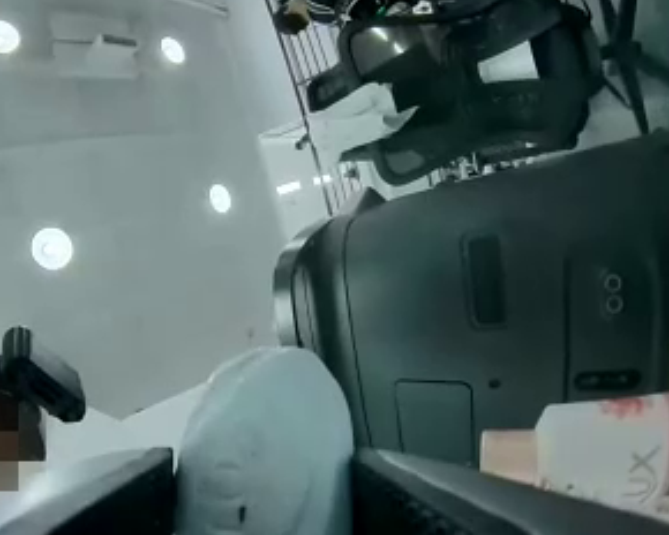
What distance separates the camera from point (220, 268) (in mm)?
5641

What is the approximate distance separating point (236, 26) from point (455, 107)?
655.1cm

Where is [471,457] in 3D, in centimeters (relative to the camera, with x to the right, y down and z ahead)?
(23.0, 30.0, 51.7)

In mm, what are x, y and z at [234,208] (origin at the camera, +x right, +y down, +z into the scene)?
(-1782, -1077, 6029)

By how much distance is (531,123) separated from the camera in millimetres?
961

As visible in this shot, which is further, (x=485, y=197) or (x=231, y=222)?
(x=231, y=222)

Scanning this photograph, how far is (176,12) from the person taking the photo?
498.4cm

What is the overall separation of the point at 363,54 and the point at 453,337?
84.9 centimetres

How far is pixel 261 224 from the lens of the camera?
261.61 inches

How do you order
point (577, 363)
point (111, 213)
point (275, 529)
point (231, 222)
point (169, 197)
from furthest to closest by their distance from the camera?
point (231, 222) → point (169, 197) → point (111, 213) → point (577, 363) → point (275, 529)

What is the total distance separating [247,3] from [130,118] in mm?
3217

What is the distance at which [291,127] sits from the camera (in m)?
6.047

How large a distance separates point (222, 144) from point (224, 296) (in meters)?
2.765

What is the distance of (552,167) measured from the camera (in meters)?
0.455

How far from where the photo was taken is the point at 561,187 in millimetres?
431

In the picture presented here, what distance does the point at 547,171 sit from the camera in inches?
17.80

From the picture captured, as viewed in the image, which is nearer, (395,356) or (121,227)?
(395,356)

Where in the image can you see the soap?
(266, 476)
